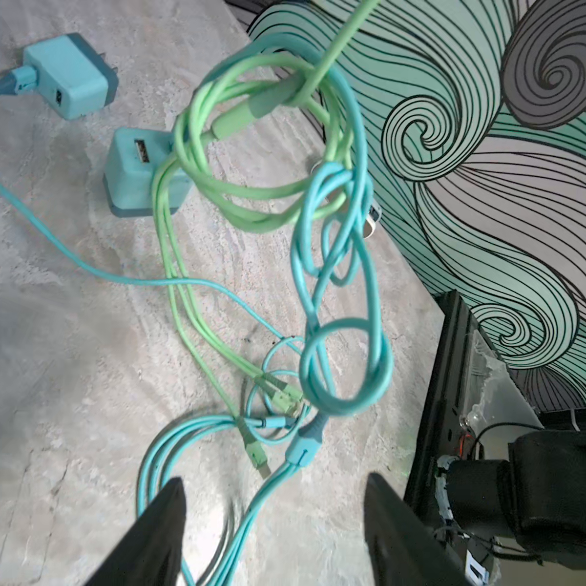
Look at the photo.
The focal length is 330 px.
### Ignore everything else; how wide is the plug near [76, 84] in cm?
5.0cm.

